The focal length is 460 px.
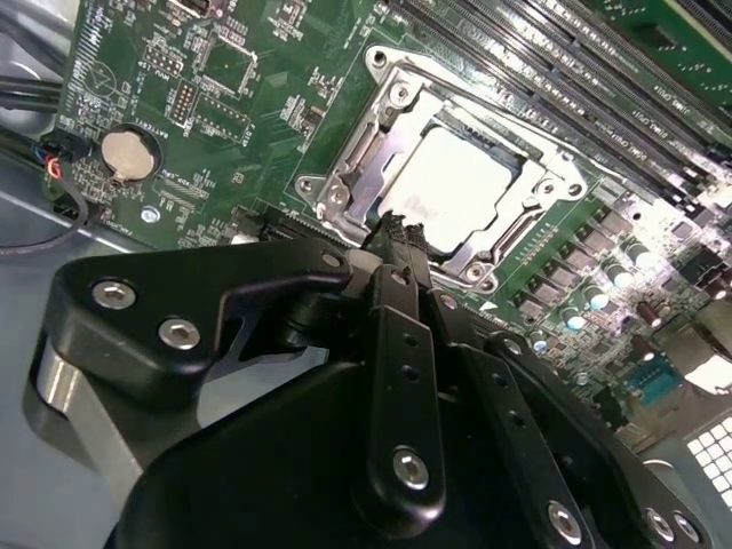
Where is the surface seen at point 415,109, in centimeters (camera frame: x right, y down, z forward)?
(1.9, -5.8, 16.2)

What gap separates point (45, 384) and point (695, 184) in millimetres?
211

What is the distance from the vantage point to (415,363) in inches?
3.38

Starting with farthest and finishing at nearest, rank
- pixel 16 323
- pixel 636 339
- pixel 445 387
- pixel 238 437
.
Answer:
1. pixel 636 339
2. pixel 16 323
3. pixel 445 387
4. pixel 238 437

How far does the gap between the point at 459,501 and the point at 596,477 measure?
3.7 centimetres

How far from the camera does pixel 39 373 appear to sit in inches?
2.88

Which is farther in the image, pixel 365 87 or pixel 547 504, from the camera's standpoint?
pixel 365 87

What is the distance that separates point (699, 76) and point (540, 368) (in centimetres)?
11.5

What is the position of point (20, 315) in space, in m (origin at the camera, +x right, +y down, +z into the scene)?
(-0.116, 0.014, 0.151)

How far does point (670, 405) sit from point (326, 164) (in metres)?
0.207

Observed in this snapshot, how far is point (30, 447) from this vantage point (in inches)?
4.84

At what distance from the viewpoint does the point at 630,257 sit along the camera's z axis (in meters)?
0.196

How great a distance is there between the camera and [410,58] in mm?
158

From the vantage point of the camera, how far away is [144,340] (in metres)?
0.067

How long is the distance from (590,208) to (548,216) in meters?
0.017

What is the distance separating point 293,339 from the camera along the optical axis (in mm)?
107

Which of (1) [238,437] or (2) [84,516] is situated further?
(2) [84,516]

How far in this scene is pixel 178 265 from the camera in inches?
3.30

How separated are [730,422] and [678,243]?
0.085m

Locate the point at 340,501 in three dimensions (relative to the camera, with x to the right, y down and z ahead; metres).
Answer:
(-0.003, 0.031, 0.061)

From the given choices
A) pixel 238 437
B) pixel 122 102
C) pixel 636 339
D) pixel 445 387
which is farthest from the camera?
pixel 636 339

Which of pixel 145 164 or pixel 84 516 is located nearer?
pixel 84 516

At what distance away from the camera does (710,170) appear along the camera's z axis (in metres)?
0.168
